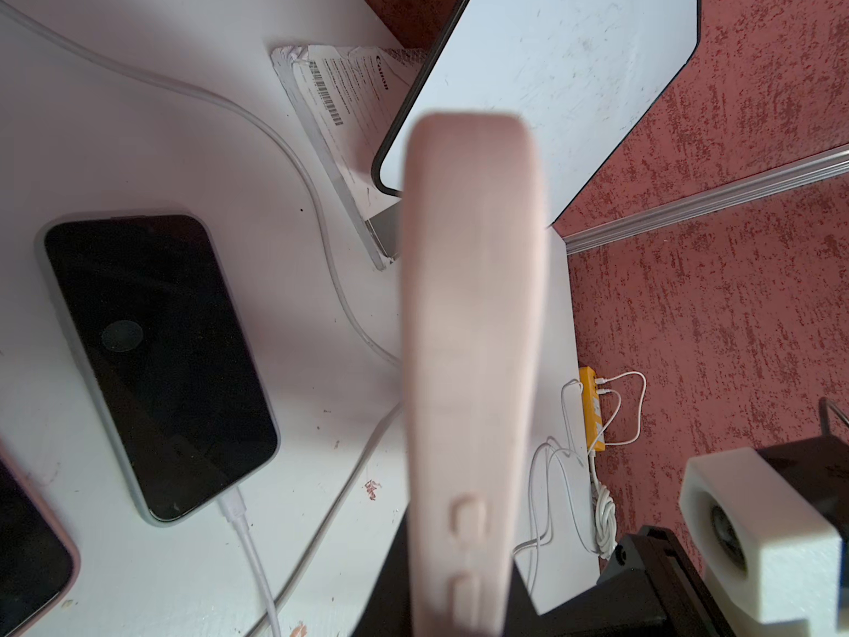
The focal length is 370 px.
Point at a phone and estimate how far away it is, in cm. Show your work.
Pixel: (158, 343)
Endpoints: (113, 217), (213, 497)
Size in pixels = √((213 − 113)² + (497 − 217)²) = 297 px
Physical size ≈ 14.7 cm
Distance = focal length × physical size / size in pixels = 370 × 14.7 / 297 = 18.3 cm
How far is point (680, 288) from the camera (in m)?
0.779
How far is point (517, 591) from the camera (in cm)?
6.4
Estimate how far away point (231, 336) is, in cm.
22.2
